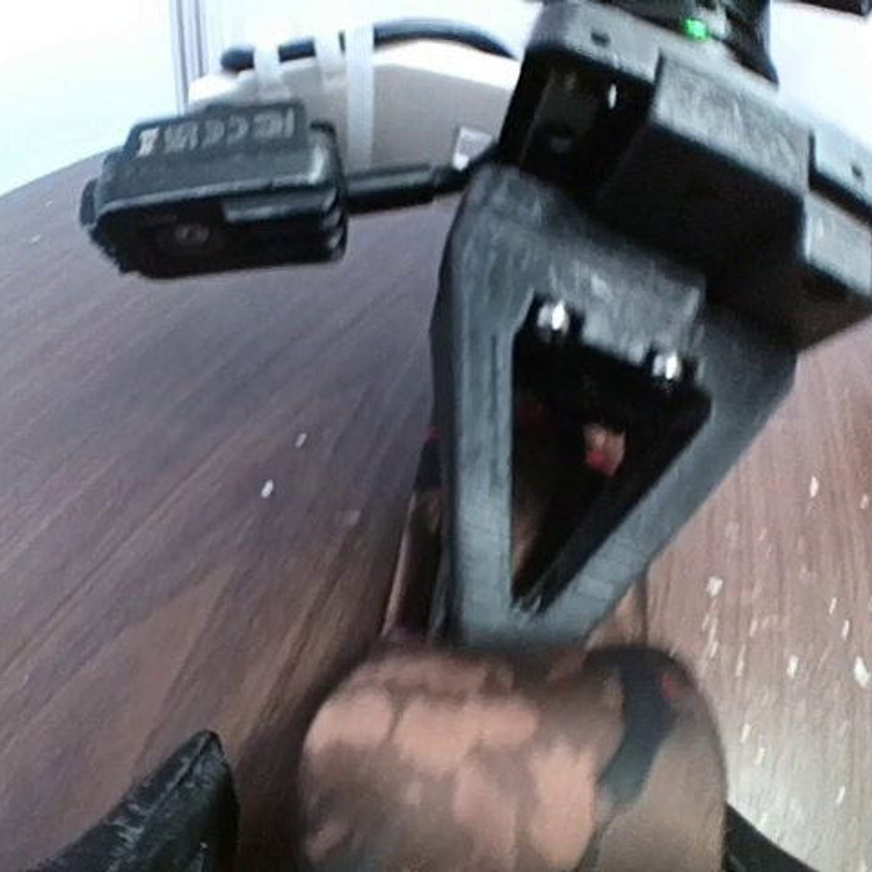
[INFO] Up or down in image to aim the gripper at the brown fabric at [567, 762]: Up
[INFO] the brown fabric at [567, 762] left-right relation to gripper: Right
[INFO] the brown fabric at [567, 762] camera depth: 6 cm
